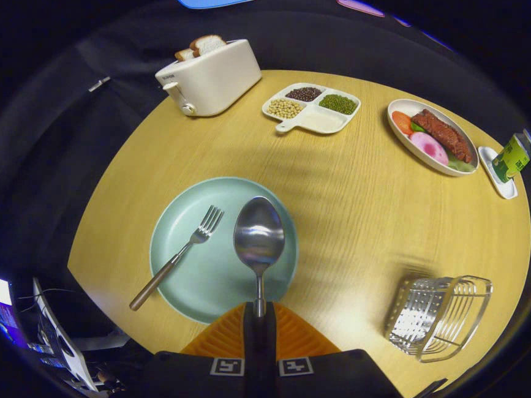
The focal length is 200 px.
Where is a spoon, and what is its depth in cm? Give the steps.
Location: (259, 237)
Opposite edges: (242, 262), (283, 248)
Size in pixels = sqrt((283 - 242)**2 + (262 - 248)**2) = 43 px
Actual size ~ 3.5 cm
Depth = focal length * actual size / size in pixels = 200 * 3.5 / 43 = 16.3 cm
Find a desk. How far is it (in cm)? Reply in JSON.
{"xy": [355, 201], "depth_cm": 24.0}
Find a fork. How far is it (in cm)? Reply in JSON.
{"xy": [177, 256], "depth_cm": 25.0}
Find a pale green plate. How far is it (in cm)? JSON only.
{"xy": [184, 289], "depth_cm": 24.8}
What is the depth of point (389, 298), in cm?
19.4
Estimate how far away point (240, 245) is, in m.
0.161
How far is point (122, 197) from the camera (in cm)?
34.3
